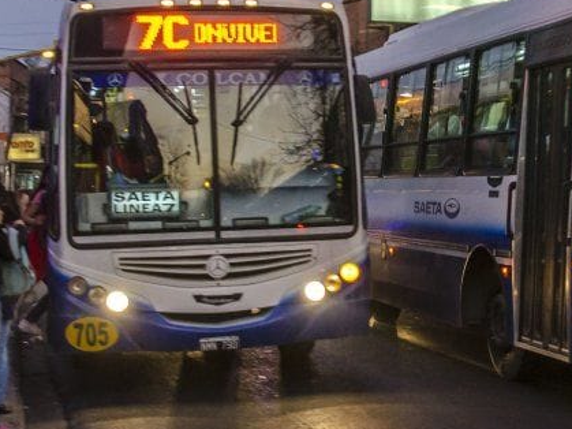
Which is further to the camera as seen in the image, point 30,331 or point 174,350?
point 30,331

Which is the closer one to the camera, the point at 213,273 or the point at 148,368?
the point at 213,273

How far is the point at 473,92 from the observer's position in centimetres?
1162

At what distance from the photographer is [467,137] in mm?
11675

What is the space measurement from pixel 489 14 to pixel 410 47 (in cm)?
230

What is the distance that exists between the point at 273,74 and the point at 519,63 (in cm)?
200

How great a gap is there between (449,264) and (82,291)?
3.46 metres

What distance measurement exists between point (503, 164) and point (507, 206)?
402 mm

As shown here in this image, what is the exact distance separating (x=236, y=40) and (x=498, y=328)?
10.6ft

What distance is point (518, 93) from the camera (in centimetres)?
1052

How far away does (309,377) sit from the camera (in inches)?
450

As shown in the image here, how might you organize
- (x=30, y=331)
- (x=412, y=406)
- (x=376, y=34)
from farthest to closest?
1. (x=376, y=34)
2. (x=30, y=331)
3. (x=412, y=406)

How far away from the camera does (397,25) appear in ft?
146

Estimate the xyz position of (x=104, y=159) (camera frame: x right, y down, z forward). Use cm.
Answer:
(-144, -44, 1046)

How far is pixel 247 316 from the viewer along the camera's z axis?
10400 mm

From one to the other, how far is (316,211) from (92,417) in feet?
7.99

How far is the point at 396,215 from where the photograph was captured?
1352 centimetres

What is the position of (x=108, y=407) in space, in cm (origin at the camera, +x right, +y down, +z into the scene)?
(-140, 152, 1033)

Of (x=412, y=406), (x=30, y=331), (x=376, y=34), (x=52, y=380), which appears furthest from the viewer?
(x=376, y=34)

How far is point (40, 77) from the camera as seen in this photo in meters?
11.2

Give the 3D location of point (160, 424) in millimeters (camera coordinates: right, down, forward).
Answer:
(-914, 1527, 9535)

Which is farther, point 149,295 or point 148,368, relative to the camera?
point 148,368

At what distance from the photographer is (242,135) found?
10.6 meters
